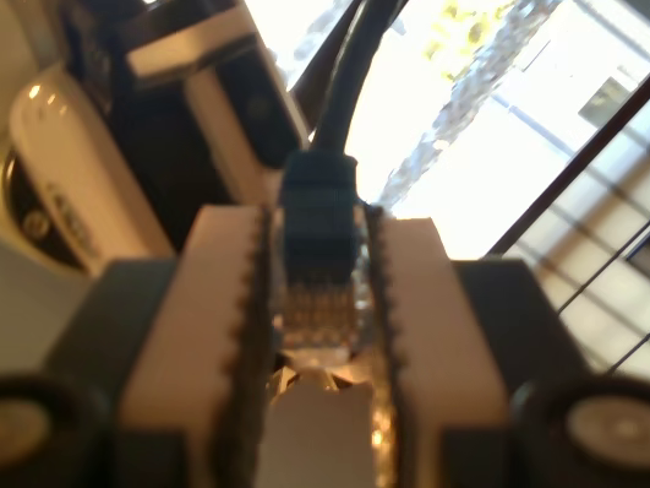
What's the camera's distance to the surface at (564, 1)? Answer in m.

About 2.714 meters from the camera.

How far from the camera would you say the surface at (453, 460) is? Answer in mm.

Maybe 74 millimeters.

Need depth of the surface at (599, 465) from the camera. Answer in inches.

About 2.7 inches from the camera.

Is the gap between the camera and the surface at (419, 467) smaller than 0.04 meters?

No.

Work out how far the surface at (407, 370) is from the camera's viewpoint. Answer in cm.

Roughly 8.5 centimeters.

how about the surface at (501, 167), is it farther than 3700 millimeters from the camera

No.

